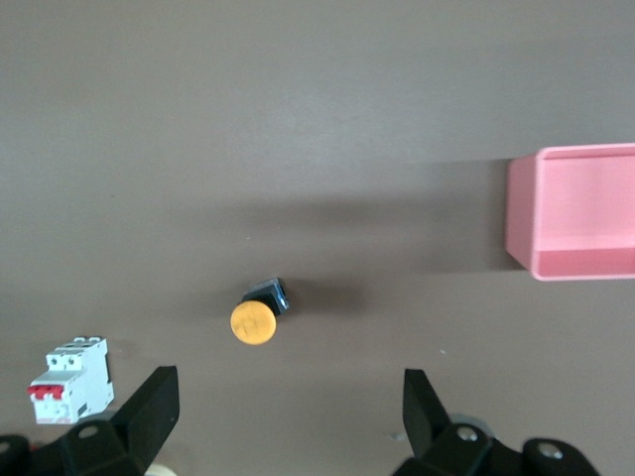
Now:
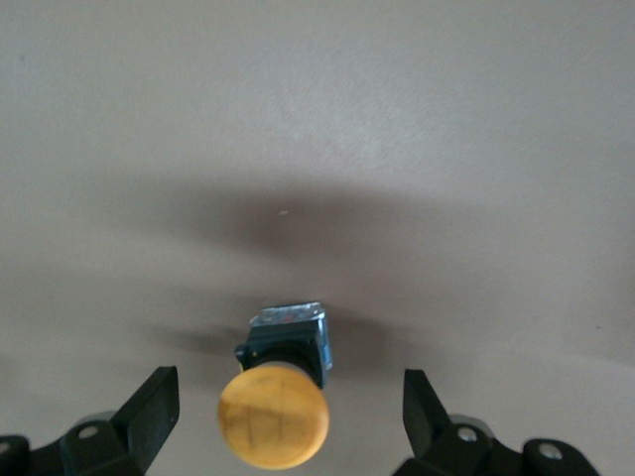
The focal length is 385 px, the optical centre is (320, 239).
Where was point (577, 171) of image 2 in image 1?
[385, 183]
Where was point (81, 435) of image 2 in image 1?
on the gripper
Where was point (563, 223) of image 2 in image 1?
[386, 210]
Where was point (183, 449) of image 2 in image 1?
[230, 370]
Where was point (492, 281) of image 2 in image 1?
[360, 247]
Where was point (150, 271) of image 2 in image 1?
[193, 282]
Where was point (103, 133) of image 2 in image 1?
[156, 221]
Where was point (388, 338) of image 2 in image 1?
[317, 288]
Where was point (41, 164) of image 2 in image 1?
[131, 243]
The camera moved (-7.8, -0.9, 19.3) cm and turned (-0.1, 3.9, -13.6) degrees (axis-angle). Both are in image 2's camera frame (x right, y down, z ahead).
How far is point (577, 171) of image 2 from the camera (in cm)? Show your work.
In image 1: (385, 183)
Lens distortion: small
Without the rotation = (385, 183) rotated by (0.1, -3.9, 13.6) degrees = (370, 197)
Shift in x = 370 - 577 = -207 px
Pixels from centre = 370 - 320 = 50 px
Depth = (focal length * move right - pixels from centre * move ahead) / shift = (385 * (-7.8) - 50 * 19.3) / (-207) = (-3003 - 965) / (-207) = -3968 / (-207) = 19.2 cm
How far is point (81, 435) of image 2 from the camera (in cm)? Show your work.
In image 1: it moves with the camera, so can't triangulate
Depth by eye ≈ 10.0 cm
